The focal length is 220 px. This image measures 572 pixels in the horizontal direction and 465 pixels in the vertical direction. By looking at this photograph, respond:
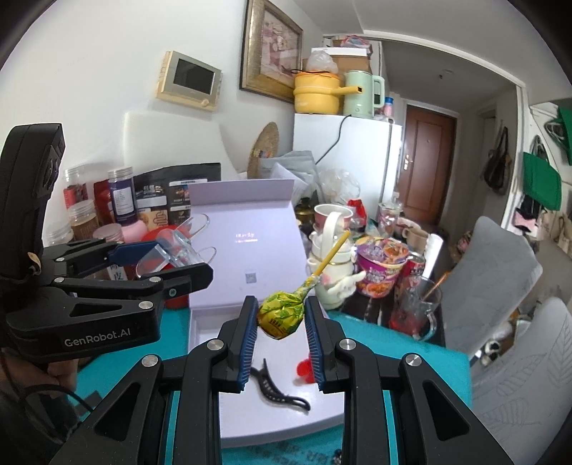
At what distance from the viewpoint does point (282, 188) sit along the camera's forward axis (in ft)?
1.52

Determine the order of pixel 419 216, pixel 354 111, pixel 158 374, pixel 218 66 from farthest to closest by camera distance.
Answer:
pixel 419 216 > pixel 354 111 > pixel 218 66 > pixel 158 374

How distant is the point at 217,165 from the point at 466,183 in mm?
3273

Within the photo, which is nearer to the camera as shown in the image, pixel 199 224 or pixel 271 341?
pixel 271 341

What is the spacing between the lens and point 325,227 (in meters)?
0.36

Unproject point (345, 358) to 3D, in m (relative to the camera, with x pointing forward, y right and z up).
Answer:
(0.071, 0.023, -0.042)

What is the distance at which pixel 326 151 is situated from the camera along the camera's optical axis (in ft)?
3.04

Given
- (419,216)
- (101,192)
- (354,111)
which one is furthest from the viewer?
(419,216)

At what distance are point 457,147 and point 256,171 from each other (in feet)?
11.68

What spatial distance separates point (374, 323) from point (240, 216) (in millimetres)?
355

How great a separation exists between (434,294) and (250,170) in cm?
59.2

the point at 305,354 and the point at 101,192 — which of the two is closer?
the point at 305,354

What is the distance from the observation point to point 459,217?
232.0 cm

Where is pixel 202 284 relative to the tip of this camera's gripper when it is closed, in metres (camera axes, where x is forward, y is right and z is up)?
(0.012, -0.055, 0.009)

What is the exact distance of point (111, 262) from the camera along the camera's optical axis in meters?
0.14

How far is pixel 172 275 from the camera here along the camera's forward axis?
121mm

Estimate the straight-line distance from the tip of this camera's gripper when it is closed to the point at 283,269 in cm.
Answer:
27.1

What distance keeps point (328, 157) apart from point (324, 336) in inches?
38.32

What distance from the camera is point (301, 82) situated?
2.673ft

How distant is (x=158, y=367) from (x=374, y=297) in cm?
50.3

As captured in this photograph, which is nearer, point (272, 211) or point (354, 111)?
point (272, 211)

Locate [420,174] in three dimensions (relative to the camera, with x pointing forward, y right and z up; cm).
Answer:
(301.0, 232.0, 116.1)

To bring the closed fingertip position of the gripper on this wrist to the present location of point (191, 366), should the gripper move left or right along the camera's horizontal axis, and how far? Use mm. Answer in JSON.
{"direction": "left", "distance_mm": 32}

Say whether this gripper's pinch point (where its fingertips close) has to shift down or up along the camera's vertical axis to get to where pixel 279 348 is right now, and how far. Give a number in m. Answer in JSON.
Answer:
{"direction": "down", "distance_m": 0.139}

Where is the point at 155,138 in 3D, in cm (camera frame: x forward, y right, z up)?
(45.9, -32.8, 27.4)

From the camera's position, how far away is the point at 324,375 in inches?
2.60

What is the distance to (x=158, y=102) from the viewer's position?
16.75 inches
